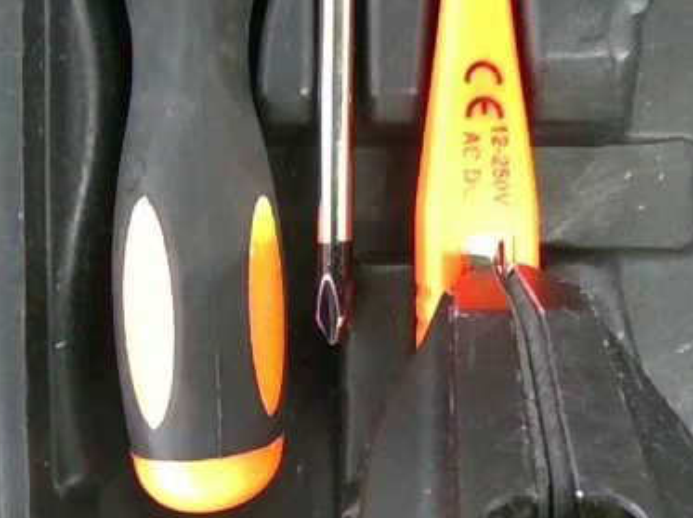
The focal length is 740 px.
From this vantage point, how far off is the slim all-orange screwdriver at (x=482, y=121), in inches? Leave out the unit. 4
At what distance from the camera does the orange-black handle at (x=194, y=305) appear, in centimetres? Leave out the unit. 10
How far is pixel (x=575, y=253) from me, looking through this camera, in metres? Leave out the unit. 0.12
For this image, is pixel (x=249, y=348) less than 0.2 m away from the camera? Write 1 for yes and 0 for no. 1
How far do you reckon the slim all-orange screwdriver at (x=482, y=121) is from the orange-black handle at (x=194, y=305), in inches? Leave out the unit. 2
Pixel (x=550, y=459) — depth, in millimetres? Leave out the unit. 59
